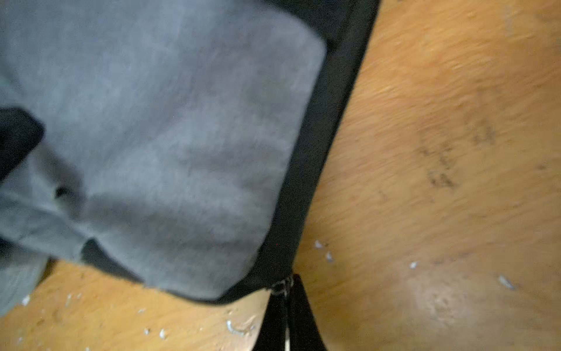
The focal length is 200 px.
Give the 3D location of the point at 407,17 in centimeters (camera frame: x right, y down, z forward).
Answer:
(6.8, -7.8, 10.4)

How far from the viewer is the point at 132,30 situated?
90 mm

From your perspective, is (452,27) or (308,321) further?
(452,27)

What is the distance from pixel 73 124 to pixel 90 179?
0.03 m

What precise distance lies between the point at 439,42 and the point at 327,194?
92 millimetres

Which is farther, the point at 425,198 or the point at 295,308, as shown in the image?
the point at 425,198

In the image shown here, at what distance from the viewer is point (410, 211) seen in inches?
3.74

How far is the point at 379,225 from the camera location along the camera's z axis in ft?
0.32

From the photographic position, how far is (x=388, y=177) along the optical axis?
0.324ft

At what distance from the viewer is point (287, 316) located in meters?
0.08

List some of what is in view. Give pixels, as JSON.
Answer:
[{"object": "black edge band", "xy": [319, 145]}]

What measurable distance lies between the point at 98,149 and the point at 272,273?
103mm

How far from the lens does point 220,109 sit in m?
0.08

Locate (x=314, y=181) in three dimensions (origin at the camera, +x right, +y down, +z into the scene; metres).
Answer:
(0.018, 0.003, 0.103)

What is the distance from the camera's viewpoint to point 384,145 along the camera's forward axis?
0.10 m

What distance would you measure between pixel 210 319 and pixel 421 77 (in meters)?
0.17

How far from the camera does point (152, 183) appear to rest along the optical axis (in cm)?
9.1
